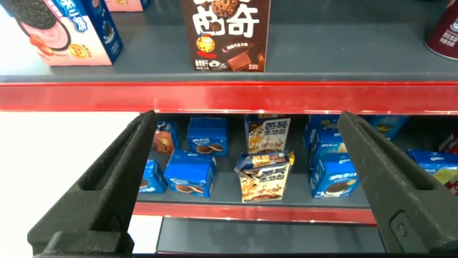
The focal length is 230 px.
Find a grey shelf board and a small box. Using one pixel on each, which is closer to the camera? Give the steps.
Grey shelf board: pixel (348, 39), depth ≈ 31.7 cm
Small box: pixel (207, 129), depth ≈ 61.1 cm
Compare the depths: 31.7 < 61.1
Closer: grey shelf board
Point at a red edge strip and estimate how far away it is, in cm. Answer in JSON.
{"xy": [242, 212], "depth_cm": 57.0}
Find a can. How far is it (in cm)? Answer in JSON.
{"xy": [441, 41], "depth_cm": 28.6}
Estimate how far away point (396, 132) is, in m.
0.64
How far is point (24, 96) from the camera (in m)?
0.27
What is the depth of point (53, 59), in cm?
27.3
